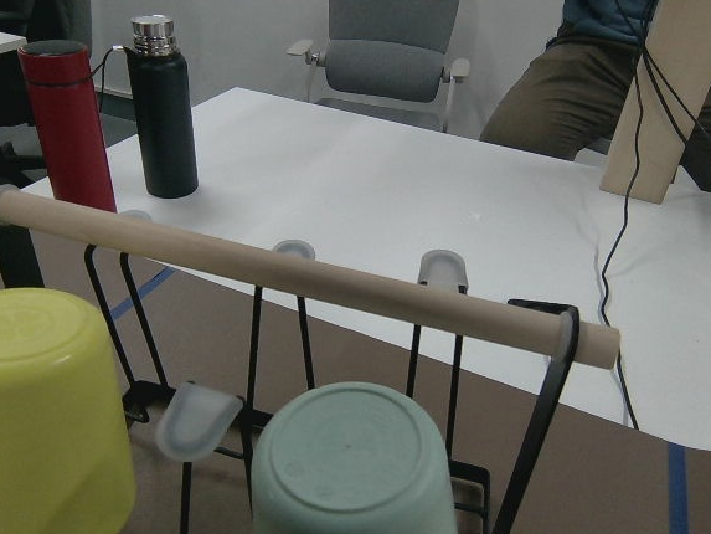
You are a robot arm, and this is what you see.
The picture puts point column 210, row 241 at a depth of 21.0 cm.
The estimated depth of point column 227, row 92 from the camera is 116.3 cm.
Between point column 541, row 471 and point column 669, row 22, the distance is 69.7 cm.
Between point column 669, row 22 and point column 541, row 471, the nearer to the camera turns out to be point column 541, row 471.
